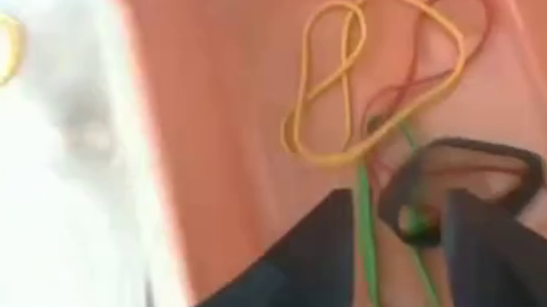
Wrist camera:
Is the point at column 393, row 299 in excess of 10 centimetres from the lens? Format: JSON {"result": true}
Is the camera closer to the point at column 359, row 201 than to the point at column 139, row 208? Format: JSON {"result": true}
Where along the depth axis is the point at column 428, row 180, counting from the camera in centimeters? No need to be exact. Format: JSON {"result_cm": 18}
Find the distance between the point at column 501, row 118 and the camera. Use centimeters. No need to be exact. Format: JSON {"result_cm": 18}
Let me know the depth of the point at column 431, row 284. Use centimeters. No need to be exact. Format: JSON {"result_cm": 18}
what depth is the point at column 428, row 39 at
Use centimeters. No need to be exact. Format: JSON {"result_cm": 19}
